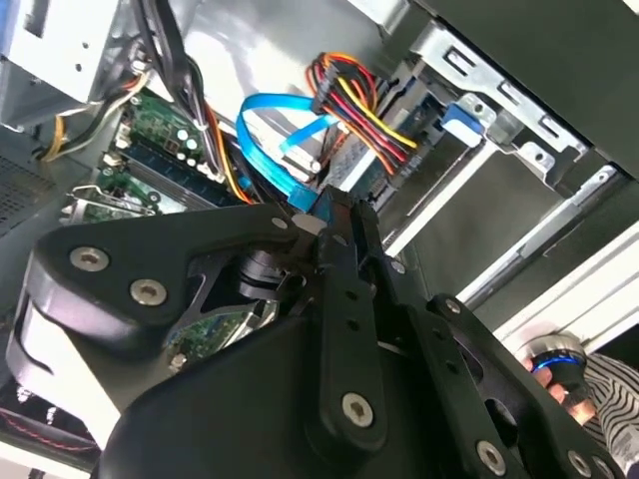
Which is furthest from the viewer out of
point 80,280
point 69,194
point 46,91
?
point 69,194

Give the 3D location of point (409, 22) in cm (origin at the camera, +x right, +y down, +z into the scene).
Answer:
(3.2, -7.4, 13.6)

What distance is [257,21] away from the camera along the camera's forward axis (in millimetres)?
289

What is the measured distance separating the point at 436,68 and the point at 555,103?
1.76 inches

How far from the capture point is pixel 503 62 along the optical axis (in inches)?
5.36

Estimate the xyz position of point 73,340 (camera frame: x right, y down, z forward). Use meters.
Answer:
(-0.042, 0.018, 0.067)

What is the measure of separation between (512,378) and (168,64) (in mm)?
202

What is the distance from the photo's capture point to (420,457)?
7.1 cm

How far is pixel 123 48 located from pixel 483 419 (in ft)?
0.83

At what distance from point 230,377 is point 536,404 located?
0.07 m

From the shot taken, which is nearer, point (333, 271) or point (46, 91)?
point (333, 271)

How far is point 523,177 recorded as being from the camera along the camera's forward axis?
230 mm

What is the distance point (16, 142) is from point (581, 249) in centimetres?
40.5

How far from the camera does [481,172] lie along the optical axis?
11.07 inches

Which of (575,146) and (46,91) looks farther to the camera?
(46,91)

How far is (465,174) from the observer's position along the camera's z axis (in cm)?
17.9

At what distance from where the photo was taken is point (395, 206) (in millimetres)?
192

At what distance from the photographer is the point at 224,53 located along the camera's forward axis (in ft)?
0.99

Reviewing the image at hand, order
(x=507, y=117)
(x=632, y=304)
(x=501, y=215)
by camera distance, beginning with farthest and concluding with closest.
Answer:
(x=632, y=304) > (x=501, y=215) > (x=507, y=117)

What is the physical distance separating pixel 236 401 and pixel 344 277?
0.04 metres

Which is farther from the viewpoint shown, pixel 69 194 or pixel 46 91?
pixel 69 194

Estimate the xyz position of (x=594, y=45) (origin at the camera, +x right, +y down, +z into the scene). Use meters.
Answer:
(0.093, -0.065, 0.132)

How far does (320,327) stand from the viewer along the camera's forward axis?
81 millimetres
